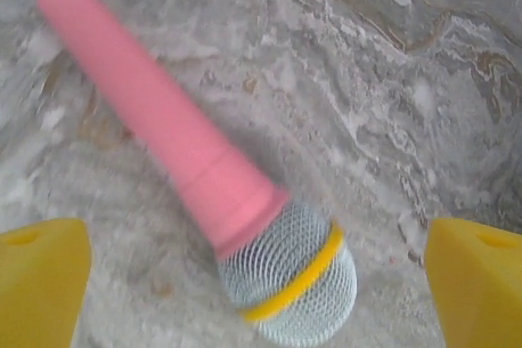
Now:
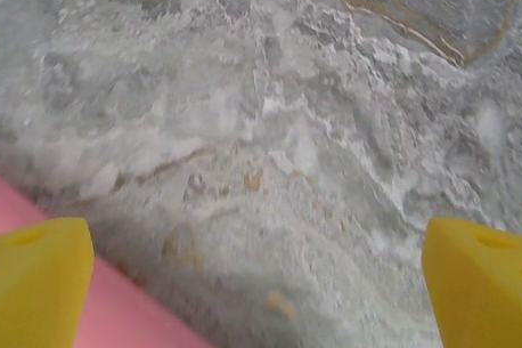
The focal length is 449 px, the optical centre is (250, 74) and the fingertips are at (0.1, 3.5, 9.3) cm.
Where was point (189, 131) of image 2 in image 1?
[210, 42]
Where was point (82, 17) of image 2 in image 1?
out of view
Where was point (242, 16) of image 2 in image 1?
out of view
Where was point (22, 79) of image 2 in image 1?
out of view
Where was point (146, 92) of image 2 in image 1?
[186, 10]
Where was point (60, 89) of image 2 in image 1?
out of view
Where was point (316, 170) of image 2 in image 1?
[294, 91]
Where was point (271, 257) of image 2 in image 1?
[256, 143]
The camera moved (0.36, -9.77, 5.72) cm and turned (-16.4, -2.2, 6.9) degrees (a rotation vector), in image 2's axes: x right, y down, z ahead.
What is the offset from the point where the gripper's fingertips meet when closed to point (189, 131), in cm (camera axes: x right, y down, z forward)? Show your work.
Same point in image 1: (210, 42)
Lens distortion: small
Without the rotation = (210, 42) rotated by (16.4, 2.2, -6.9) degrees = (214, -89)
Parallax in y = -89 − 131 = -220 px
Pixels from centre = -89 − 74 = -163 px
Depth = (focal length × move down − pixels from centre × move ahead) / parallax = (449 × (-9.77) − (-163) × 5.72) / (-220) = (-4386.73 − (-932.36)) / (-220) = -3454.37 / (-220) = 15.7 cm
Right of the camera = (x − centre x) × depth / focal length = (189 − 250) × 15.7 / 449 = -2.1 cm
Down from the camera = (y − centre y) × depth / focal length = (131 − 74) × 15.7 / 449 = 2.0 cm
From the fingertips = (right, down, depth) − fingertips = (-2.1, 2.0, 15.7) − (0.1, 3.5, 9.3) = (-2.2, -1.5, 6.4) cm
If I closed now, would that point be between the fingertips? no
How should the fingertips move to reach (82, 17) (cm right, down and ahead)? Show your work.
Same point in image 1: out of view, so can't triangulate
Depth by eye ≈ 14.8 cm
Right of the camera = (x − centre x) × depth / focal length = (82 − 250) × 14.8 / 449 = -5.5 cm
Down from the camera = (y − centre y) × depth / focal length = (17 − 74) × 14.8 / 449 = -1.9 cm
From the fingertips = (right, down, depth) − fingertips = (-5.5, -1.9, 14.8) − (0.1, 3.5, 9.3) = (-5.6, -5.4, 5.5) cm
If I closed now, would that point be between the fingertips? no
